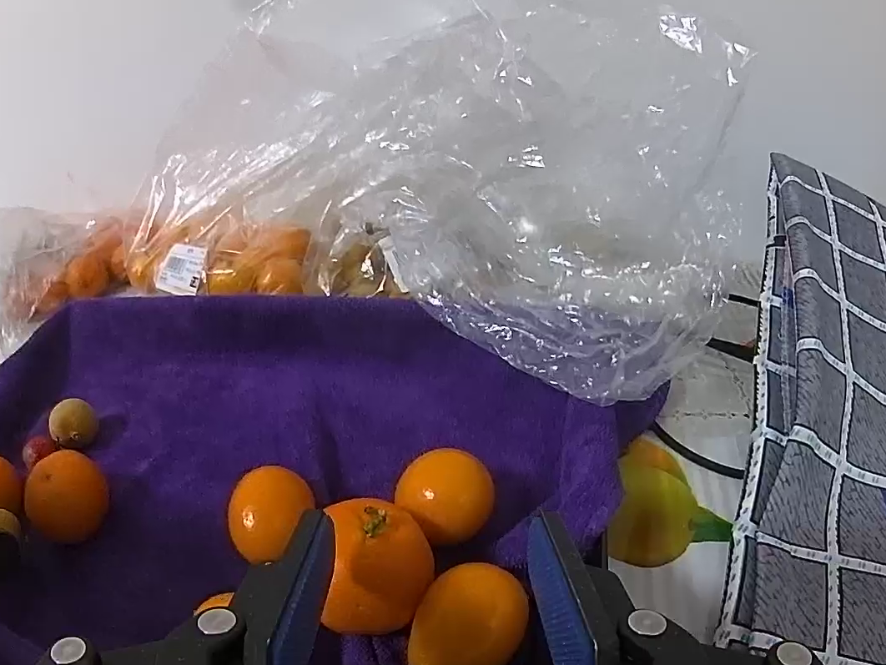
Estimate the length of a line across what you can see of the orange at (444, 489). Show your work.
Real span ~ 3.2 cm
Edge pixels: (417, 458), (479, 529)
Span in the image = sqrt((479 - 417)**2 + (529 - 458)**2) = 94 px
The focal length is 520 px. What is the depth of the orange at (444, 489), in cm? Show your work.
Distance = focal length * real span / span in the image = 520 * 3.2 / 94 = 17.7 cm
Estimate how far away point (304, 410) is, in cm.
23.6
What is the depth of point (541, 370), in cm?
19.9
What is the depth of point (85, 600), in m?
0.160
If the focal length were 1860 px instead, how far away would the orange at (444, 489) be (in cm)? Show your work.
Distance = focal length * real span / span in the image = 1860 * 3.2 / 94 = 63.3 cm
